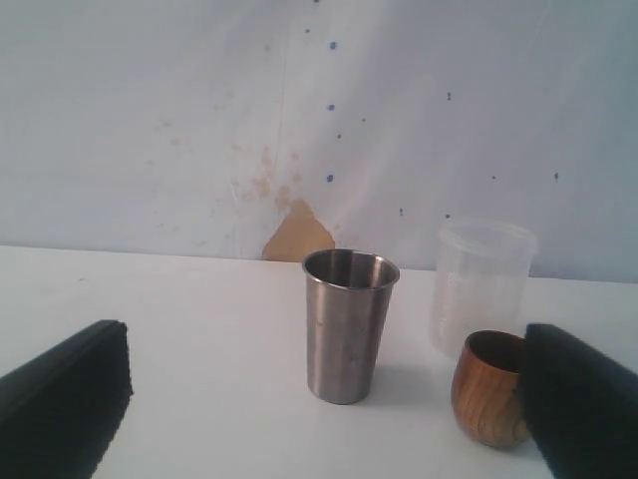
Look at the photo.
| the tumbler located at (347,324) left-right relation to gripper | Right |
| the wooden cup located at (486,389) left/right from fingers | Right by 13.2 centimeters |
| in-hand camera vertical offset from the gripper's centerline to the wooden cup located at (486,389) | Down by 19.2 centimeters |
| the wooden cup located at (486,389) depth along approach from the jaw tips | 21.8 centimeters |
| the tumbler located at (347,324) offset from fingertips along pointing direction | 25.4 centimeters |
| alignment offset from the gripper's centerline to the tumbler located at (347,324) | Right by 2.3 centimeters, down by 15.7 centimeters |
